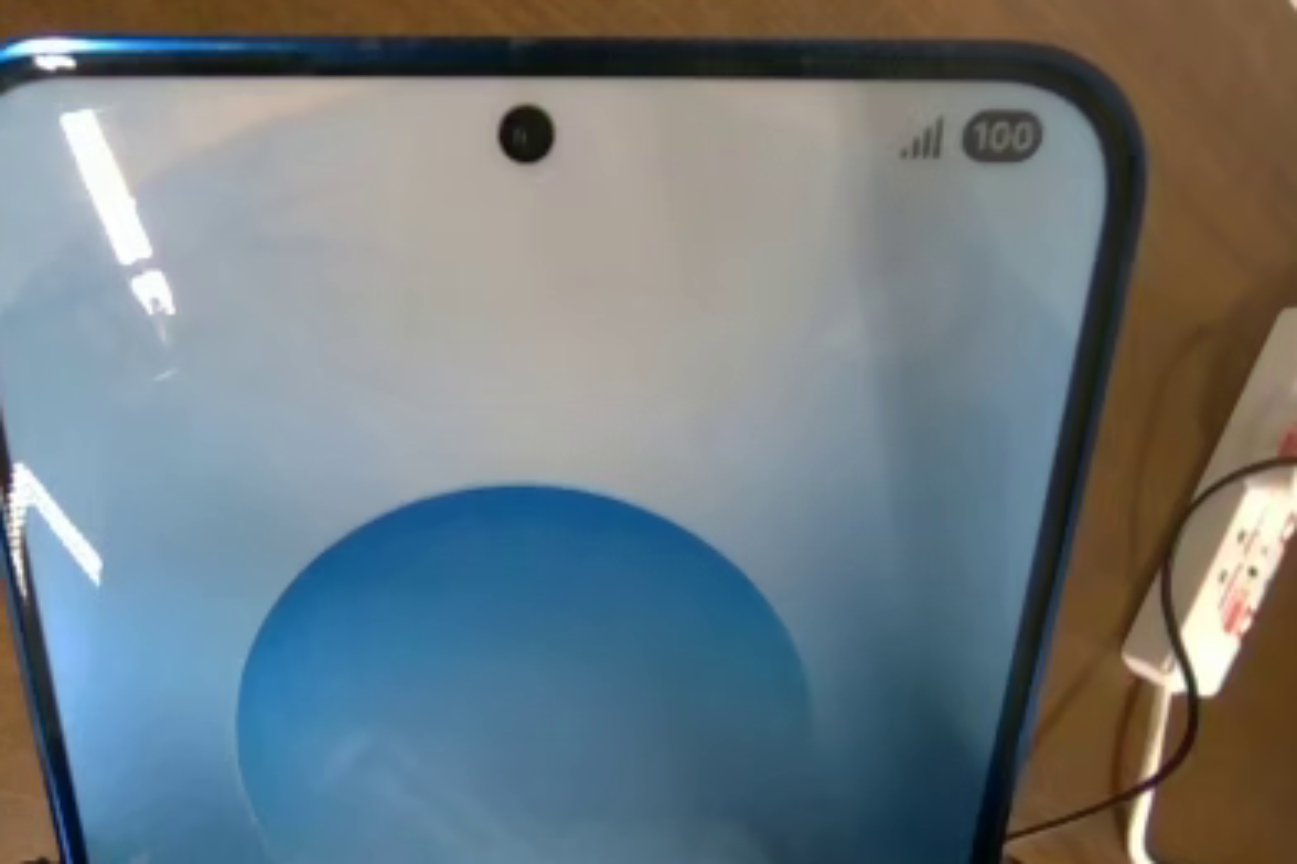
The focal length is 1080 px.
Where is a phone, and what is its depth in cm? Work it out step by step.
Position in the image: (531, 362)
Edge pixels: (9, 584), (1057, 590)
Apparent span = sqrt((1057 - 9)^2 + (590 - 584)^2) = 1048 px
Real span ≈ 7.9 cm
Depth = focal length * real span / apparent span = 1080 * 7.9 / 1048 = 8.1 cm
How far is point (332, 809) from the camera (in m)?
0.086
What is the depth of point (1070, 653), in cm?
53.7
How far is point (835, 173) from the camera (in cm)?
7.2
